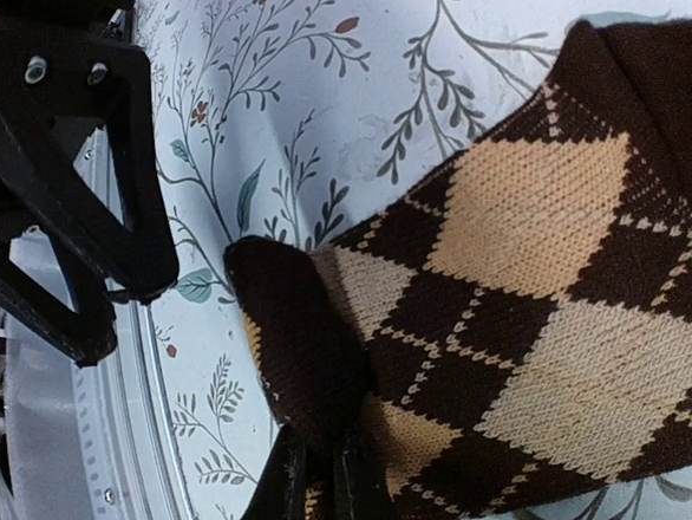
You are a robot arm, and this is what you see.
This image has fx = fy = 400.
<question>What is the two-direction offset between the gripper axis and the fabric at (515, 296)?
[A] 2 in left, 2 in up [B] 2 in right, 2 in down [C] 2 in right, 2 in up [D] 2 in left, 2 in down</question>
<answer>[C]</answer>
